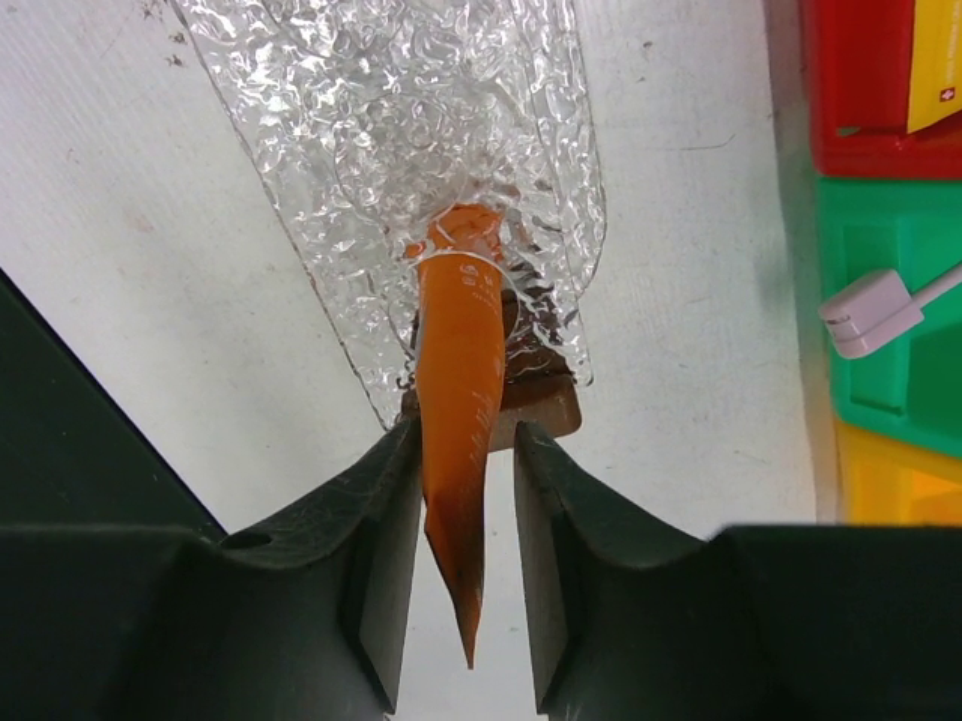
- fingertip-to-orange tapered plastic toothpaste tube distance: 24 mm
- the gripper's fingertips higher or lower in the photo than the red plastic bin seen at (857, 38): lower
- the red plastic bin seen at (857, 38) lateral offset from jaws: 115 mm to the right
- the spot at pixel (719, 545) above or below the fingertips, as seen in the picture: below
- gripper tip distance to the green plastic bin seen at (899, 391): 196 mm
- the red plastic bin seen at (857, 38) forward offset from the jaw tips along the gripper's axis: 102 mm
